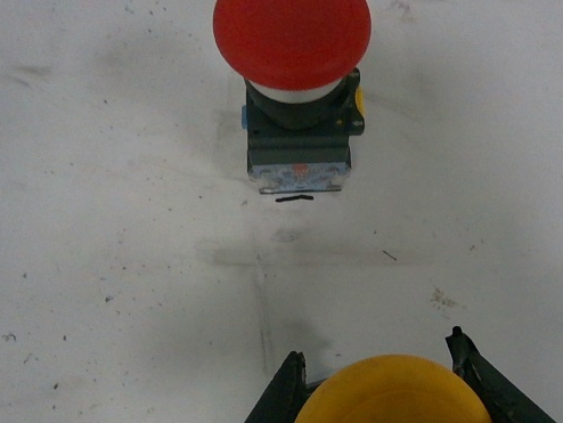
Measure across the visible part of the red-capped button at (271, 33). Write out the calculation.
True size: about 3.8 cm
Endpoints: (214, 33), (369, 33)
Size in the image = 369 - 214 = 155 px
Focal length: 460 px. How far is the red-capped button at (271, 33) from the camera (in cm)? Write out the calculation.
Depth = focal length * true size / size in the image = 460 * 3.8 / 155 = 11.3 cm
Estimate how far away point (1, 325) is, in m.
0.16
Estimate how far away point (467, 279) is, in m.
0.17
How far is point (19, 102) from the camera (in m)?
0.18
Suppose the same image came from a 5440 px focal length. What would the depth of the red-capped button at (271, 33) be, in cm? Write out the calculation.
Depth = focal length * true size / size in the image = 5440 * 3.8 / 155 = 133.4 cm
